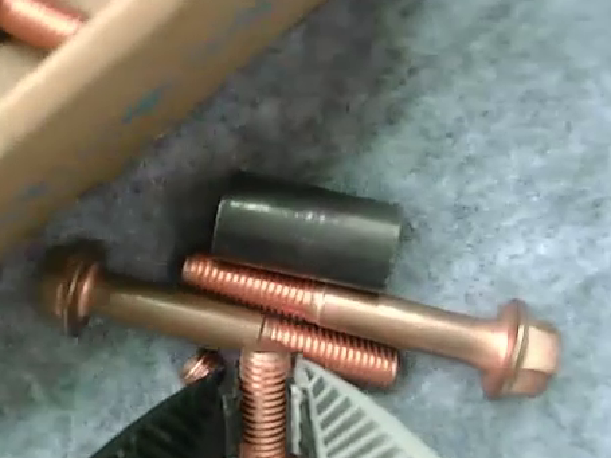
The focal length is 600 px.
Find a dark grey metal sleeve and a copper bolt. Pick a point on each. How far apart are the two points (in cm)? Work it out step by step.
Dark grey metal sleeve: pixel (322, 234), depth ≈ 11.2 cm
Copper bolt: pixel (77, 289), depth ≈ 11.9 cm
Difference across the image ≈ 4.9 cm
Depth difference = 11.9 − 11.2 = 0.7 cm
Distance = √(difference across the image² + depth difference²) = √(4.9² + 0.7²) = 4.9 cm
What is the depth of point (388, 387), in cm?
12.9
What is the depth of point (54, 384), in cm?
13.6
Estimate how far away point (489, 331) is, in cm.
11.7
